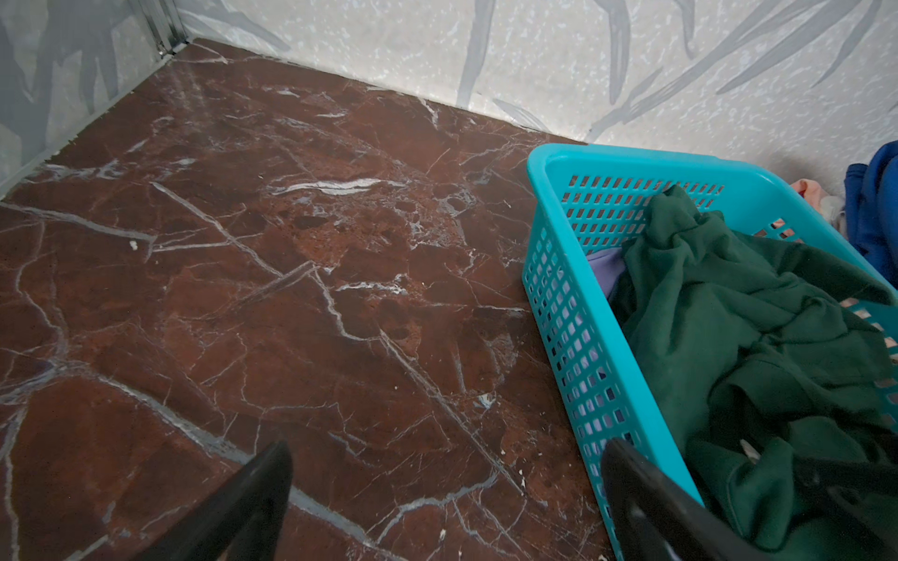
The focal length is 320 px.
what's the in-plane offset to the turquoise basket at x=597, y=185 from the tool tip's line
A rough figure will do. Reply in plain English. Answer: The alignment correction needed for the turquoise basket in the end effector's frame is 124 millimetres right and 37 millimetres up.
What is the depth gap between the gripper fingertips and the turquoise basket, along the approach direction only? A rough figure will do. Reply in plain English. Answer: Counting only the direction the gripper points, the turquoise basket is ahead of the jaw tips by 195 millimetres.
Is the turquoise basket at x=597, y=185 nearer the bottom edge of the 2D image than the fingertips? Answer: No.
